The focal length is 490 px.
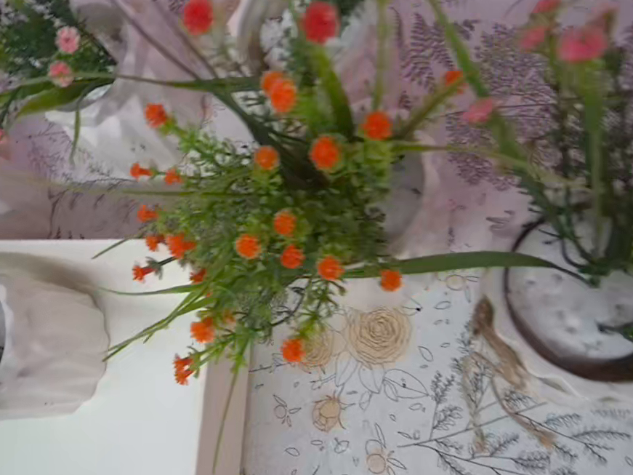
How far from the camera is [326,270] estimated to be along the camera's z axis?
0.554 ft

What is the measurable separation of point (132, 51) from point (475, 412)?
0.281m

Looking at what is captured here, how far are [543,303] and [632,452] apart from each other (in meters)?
0.099

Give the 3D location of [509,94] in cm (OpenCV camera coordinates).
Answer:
(11.3, -7.7, 31.2)

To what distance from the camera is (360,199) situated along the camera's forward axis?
0.187m

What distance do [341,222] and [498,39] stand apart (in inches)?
7.95

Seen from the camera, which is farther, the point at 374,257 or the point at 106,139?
the point at 106,139

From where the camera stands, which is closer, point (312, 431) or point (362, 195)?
point (362, 195)

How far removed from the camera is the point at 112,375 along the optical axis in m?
0.333

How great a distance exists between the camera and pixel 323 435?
0.942 feet

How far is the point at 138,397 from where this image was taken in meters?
0.323

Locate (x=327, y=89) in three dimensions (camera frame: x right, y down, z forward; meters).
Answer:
(0.003, -0.044, 0.165)

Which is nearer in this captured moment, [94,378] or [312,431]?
[312,431]

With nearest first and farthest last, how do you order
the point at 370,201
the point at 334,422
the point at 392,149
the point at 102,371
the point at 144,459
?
the point at 392,149
the point at 370,201
the point at 334,422
the point at 144,459
the point at 102,371

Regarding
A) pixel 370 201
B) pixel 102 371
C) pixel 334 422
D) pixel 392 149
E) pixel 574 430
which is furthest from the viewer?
pixel 102 371

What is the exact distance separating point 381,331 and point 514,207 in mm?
100

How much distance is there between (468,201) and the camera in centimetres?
30.2

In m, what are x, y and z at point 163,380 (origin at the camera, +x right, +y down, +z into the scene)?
(-0.106, 0.092, 0.321)

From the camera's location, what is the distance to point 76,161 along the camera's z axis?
1.309ft

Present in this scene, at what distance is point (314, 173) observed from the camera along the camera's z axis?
0.618 feet

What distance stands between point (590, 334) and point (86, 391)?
1.003 feet

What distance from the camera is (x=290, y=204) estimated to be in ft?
0.599

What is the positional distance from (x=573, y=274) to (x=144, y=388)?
0.265 metres
